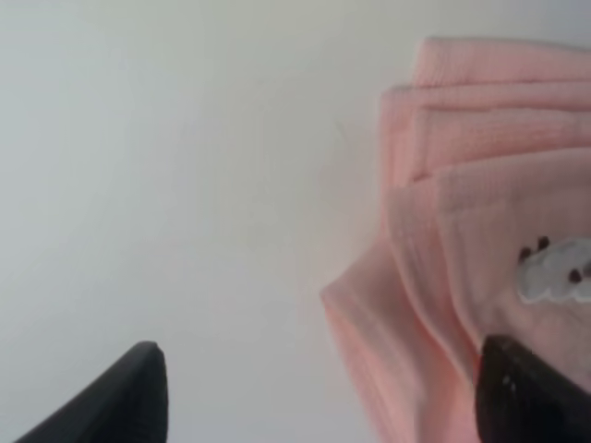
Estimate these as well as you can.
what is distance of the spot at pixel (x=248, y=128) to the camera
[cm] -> 18.2
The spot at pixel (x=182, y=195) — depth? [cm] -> 18.8
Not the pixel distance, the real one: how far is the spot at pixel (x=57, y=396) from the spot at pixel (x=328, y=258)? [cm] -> 11.3
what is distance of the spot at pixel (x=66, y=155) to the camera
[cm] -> 18.3
